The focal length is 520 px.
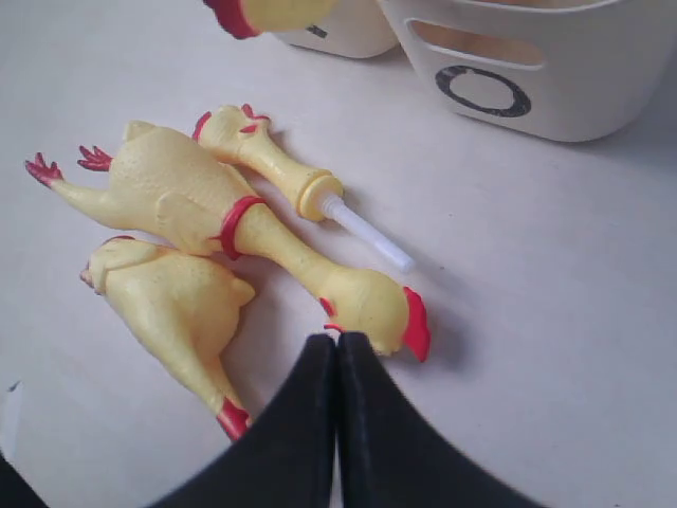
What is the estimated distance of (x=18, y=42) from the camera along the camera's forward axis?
26.85 inches

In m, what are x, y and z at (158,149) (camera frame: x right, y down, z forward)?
(-0.132, -0.061, 0.385)

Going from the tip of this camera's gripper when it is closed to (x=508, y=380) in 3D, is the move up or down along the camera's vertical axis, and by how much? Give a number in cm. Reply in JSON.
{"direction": "down", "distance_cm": 5.7}

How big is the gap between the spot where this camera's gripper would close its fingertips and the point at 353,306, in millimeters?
196

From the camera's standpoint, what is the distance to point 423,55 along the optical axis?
325mm

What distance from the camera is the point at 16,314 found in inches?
19.83

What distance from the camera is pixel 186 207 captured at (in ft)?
1.216

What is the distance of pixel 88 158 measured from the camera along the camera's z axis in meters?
0.525

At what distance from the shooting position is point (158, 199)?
1.230 ft

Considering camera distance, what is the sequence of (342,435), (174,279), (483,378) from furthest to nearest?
(174,279)
(483,378)
(342,435)

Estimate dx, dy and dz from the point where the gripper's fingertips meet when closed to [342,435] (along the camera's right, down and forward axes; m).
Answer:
(0.002, 0.006, -0.022)

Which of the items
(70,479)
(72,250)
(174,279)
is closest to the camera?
(174,279)

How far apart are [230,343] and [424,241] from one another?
0.545ft

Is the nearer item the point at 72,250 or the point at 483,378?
the point at 483,378

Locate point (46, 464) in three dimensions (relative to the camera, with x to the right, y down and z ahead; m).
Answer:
(-0.238, 0.189, 0.429)

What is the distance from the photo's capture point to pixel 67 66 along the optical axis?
61.6 centimetres

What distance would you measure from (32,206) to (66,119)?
10.5cm

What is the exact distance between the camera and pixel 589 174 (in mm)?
338

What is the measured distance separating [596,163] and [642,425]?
0.520ft

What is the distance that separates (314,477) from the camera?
0.213ft

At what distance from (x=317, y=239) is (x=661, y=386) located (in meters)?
0.234

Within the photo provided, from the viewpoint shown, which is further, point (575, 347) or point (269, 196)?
point (269, 196)

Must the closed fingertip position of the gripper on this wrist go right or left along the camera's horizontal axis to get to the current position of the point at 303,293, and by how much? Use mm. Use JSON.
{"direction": "left", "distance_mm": 25}

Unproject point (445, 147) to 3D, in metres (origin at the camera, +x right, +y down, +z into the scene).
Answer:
(0.080, -0.062, 0.383)

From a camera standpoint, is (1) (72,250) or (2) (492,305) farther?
(1) (72,250)

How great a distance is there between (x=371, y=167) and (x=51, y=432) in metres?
0.344

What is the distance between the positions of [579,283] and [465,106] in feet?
0.461
